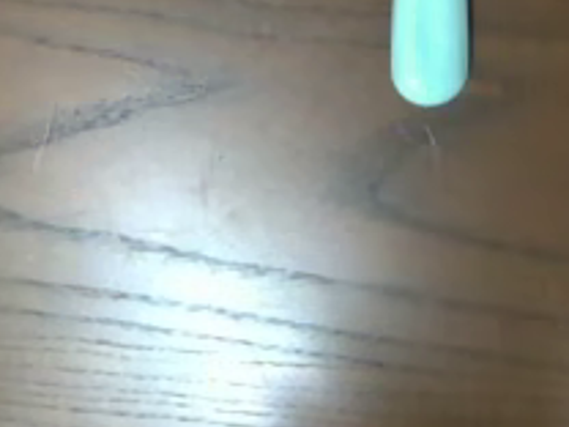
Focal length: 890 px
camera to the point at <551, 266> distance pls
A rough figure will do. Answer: The point at <551, 266> sits about 0.29 m away.
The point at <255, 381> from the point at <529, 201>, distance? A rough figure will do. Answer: Roughly 0.11 m.
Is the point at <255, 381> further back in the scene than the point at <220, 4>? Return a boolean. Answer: true
